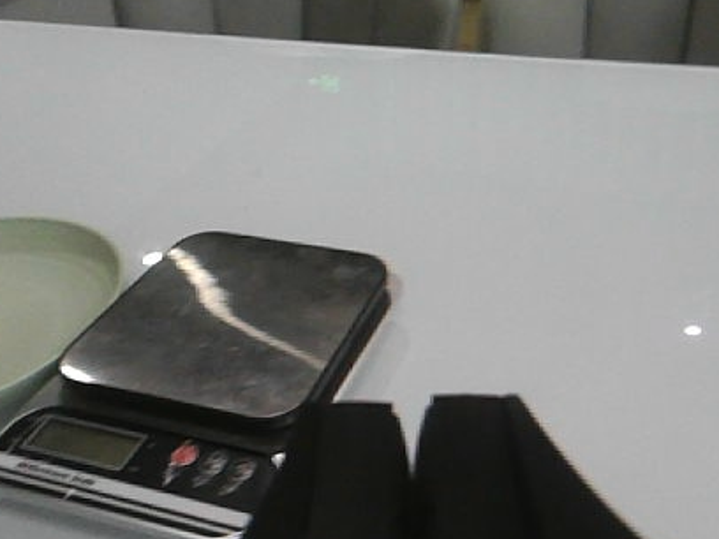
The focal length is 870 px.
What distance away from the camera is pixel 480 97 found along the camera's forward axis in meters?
0.80

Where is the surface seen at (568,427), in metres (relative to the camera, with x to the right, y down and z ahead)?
(0.105, 0.079, 0.436)

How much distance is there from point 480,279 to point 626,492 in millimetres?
183

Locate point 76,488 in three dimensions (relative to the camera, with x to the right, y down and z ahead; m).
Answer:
(-0.123, 0.095, 0.392)

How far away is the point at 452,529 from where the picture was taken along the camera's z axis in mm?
83

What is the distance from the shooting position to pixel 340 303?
1.534 ft

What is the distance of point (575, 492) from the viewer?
90mm

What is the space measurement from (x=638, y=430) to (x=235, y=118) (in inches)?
19.46

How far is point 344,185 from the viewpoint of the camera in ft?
2.19

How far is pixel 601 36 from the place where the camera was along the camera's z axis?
1.12 metres

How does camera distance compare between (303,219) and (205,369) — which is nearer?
(205,369)

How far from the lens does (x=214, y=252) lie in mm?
519

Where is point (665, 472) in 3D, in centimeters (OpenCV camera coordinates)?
(14.3, 9.5, 40.7)

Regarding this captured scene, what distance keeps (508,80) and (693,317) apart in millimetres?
399

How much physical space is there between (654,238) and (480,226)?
0.12 metres

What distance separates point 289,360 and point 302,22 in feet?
3.09

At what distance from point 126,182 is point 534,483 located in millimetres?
646

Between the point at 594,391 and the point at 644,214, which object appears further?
the point at 644,214

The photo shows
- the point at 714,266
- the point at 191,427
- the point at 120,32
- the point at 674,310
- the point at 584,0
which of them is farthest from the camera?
the point at 584,0

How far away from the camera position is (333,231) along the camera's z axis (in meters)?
0.61

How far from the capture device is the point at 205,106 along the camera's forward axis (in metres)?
0.82

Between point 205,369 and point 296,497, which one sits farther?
point 205,369

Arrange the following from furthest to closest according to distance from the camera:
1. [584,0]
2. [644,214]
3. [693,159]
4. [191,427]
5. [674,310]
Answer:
[584,0] → [693,159] → [644,214] → [674,310] → [191,427]
